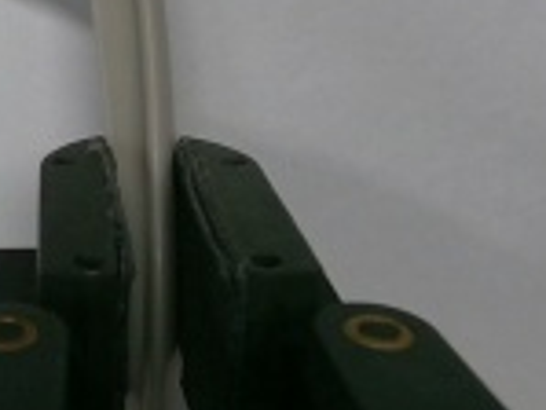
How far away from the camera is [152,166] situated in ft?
0.301

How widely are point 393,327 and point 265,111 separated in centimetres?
5.1

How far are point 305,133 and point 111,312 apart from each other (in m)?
0.053

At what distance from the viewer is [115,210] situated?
0.265ft

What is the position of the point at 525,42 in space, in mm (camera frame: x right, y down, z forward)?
(35, -24, 126)

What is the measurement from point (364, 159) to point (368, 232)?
0.034 ft

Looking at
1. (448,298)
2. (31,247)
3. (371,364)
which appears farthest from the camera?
(448,298)

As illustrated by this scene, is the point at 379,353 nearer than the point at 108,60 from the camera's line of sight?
Yes

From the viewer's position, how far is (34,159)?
0.300ft

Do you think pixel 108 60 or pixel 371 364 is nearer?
pixel 371 364

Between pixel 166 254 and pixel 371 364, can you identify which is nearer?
pixel 371 364

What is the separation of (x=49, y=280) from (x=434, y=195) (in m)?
0.064

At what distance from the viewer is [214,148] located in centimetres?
9.4

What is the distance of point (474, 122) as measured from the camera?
0.122 m

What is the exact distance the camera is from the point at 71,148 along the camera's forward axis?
3.55 inches

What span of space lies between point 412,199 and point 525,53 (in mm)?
28

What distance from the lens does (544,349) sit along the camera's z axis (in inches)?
4.63

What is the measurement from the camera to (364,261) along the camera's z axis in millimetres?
115

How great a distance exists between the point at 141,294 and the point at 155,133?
0.019 m

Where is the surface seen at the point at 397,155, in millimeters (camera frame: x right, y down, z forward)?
(17, -7, 119)

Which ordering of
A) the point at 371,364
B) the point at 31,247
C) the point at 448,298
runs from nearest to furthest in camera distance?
the point at 371,364 → the point at 31,247 → the point at 448,298

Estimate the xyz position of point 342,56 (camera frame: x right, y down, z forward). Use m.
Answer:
(0.010, -0.022, 0.121)

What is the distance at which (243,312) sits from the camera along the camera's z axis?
0.241 ft
